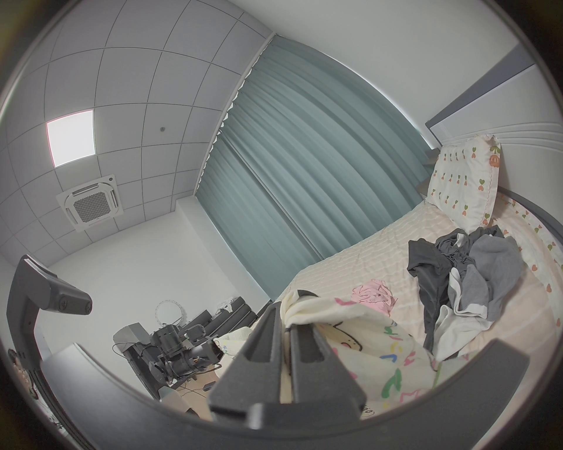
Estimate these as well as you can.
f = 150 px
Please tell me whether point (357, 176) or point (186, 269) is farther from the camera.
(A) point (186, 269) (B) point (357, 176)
A
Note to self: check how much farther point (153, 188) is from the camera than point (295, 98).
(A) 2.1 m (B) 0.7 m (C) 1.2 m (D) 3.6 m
B
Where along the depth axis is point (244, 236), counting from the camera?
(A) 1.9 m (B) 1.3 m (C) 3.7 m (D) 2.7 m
D
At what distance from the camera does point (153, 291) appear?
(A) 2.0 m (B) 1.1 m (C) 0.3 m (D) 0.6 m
A
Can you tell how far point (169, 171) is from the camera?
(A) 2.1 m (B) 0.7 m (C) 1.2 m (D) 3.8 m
A
